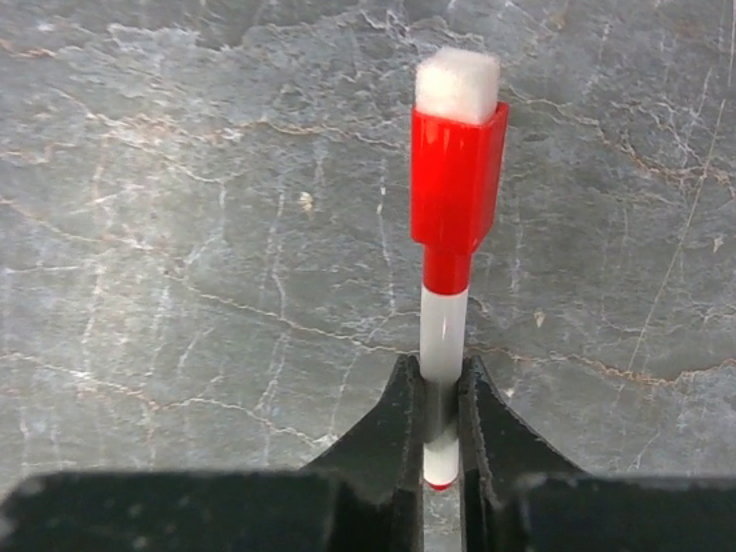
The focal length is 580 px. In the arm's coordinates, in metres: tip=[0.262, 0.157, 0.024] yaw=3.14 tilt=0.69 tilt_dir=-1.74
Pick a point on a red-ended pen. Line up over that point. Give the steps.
Red-ended pen: pixel (460, 116)
Where the gripper would land: (438, 348)
Error right in the image ≈ -0.004 m
Error up in the image ≈ 0.056 m
Image right, in the arm's axes = (cos(yaw), sin(yaw)) = (cos(3.14), sin(3.14)) = (-1.000, 0.002)
Image up, in the arm's axes = (-sin(yaw), cos(yaw)) = (-0.002, -1.000)
Move = error right · image right + error up · image up = -0.004 · (-1.000, 0.002) + 0.056 · (-0.002, -1.000) = (0.004, -0.056) m
Target = tip + move = (0.262, 0.157) + (0.004, -0.056) = (0.266, 0.101) m
Length of the move = √(0.004² + (-0.056)²) = 0.056 m
Lined up before moving (within 0.02 m)? 0.056 ≥ 0.02, so no
